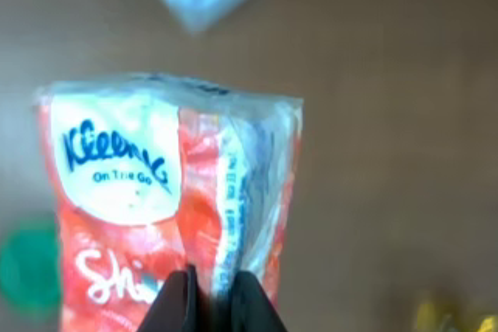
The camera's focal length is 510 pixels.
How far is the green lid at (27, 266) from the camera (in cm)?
44.0
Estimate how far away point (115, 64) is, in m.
0.467
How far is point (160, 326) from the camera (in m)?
0.070
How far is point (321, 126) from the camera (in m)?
0.409
